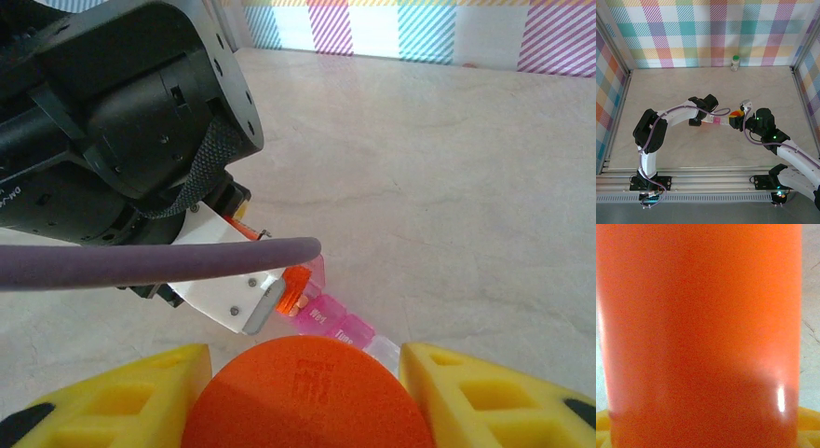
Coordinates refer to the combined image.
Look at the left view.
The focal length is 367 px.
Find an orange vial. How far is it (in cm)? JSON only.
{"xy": [307, 396], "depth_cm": 6.8}
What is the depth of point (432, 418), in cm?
6.7
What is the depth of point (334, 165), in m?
0.451
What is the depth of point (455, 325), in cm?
28.3
